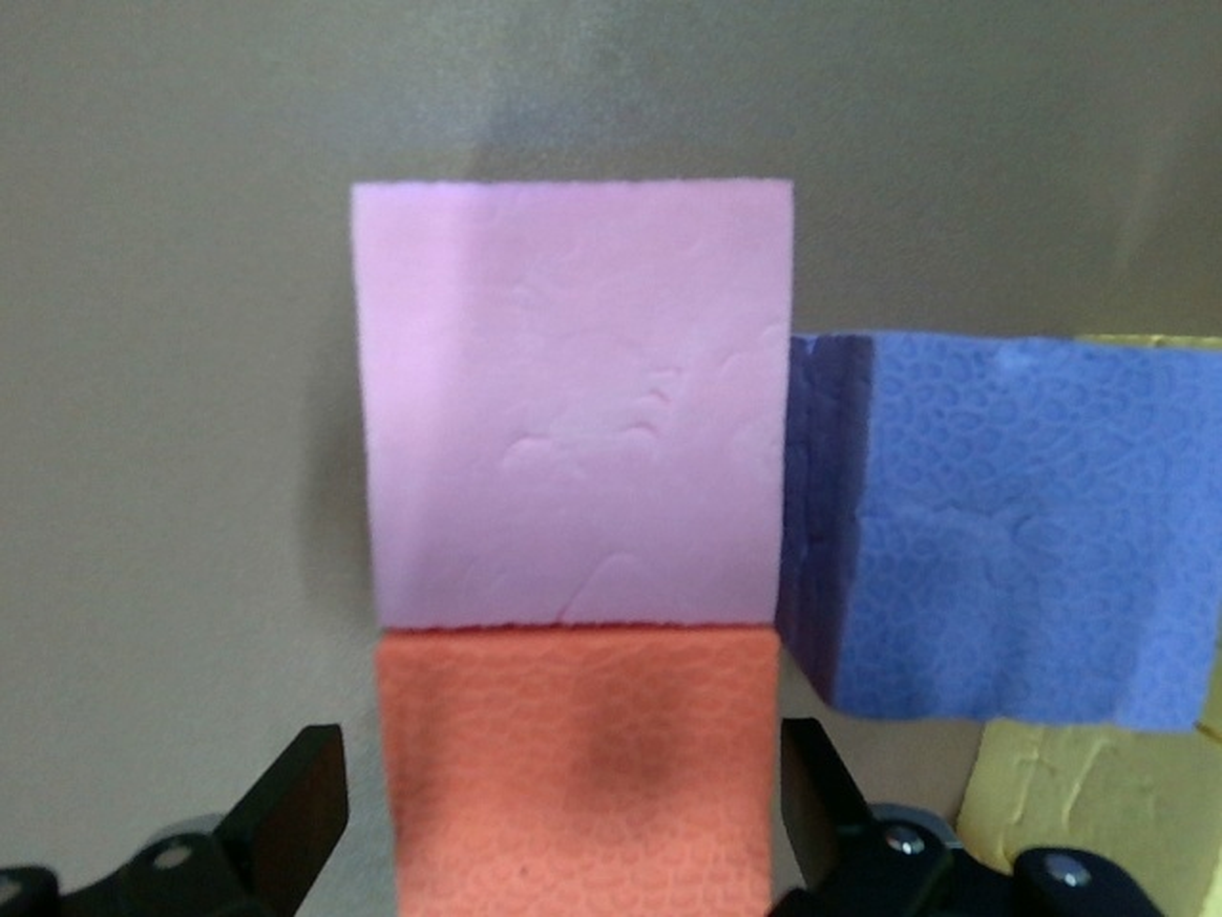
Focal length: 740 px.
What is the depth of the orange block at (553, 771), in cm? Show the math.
True size ≈ 5.7 cm
Edge pixels: (386, 771), (774, 771)
Size in pixels = 774 - 386 = 388 px
Depth = focal length · true size / size in pixels = 740 · 5.7 / 388 = 10.9 cm
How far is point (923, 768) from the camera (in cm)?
18.2
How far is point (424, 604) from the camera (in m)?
0.10
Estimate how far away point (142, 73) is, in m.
0.15
